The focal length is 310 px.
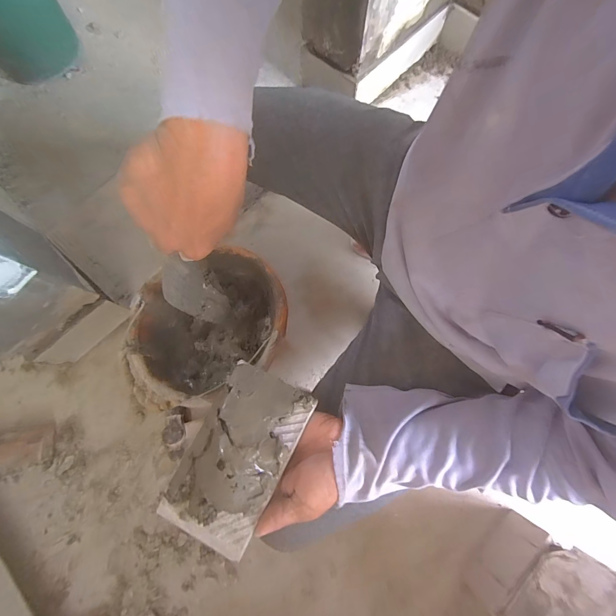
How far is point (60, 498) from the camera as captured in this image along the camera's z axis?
0.576m

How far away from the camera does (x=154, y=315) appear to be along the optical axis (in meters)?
0.508

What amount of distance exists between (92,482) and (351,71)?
3.251 ft

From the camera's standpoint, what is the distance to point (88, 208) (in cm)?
71.4

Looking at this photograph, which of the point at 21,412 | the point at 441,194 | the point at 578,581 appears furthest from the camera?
the point at 21,412

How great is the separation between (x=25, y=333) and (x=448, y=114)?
0.627 metres

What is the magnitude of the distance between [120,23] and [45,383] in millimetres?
976

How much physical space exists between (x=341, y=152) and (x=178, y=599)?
78.3 centimetres

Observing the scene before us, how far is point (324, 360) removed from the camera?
0.646 metres

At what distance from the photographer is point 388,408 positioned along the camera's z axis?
12.61 inches

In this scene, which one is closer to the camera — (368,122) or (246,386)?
(246,386)

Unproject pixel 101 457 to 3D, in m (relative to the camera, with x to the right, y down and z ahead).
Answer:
(-0.397, 0.287, 0.593)

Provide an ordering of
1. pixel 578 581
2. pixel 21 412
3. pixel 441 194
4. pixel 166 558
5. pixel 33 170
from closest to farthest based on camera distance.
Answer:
pixel 441 194 < pixel 578 581 < pixel 166 558 < pixel 21 412 < pixel 33 170

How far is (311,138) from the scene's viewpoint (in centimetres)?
43.2

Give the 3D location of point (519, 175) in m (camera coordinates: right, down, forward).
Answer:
(0.131, -0.082, 0.191)

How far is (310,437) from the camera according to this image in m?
0.314

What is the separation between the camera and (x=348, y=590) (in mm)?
542

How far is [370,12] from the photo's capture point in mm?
570

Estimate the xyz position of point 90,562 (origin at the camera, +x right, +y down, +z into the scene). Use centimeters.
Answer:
(-39.0, 45.5, 55.3)

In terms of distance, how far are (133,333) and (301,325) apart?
0.314 m

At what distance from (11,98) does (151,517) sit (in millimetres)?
1048

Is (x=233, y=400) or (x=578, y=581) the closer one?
(x=233, y=400)

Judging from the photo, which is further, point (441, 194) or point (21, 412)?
point (21, 412)
